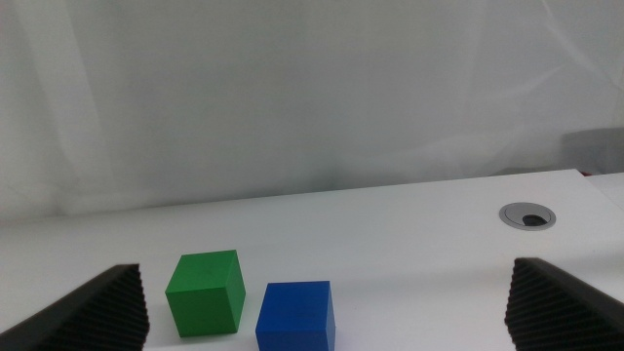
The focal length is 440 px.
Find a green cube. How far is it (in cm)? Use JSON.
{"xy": [205, 292], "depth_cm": 35.6}
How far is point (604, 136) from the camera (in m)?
0.601
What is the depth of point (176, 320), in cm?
36.9
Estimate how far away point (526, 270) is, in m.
0.109
